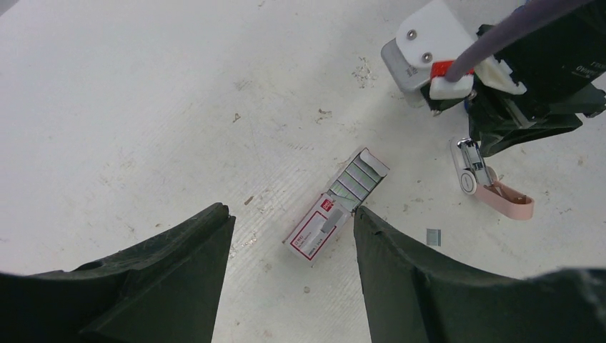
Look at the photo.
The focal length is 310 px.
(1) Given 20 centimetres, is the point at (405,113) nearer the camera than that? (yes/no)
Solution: no
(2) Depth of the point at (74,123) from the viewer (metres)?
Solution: around 0.334 metres
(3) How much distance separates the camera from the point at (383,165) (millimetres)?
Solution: around 322 millimetres
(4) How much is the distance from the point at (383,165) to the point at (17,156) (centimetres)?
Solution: around 38.9 centimetres
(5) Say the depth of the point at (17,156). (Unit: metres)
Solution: around 0.327 metres
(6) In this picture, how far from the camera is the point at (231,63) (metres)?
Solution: around 0.350 metres
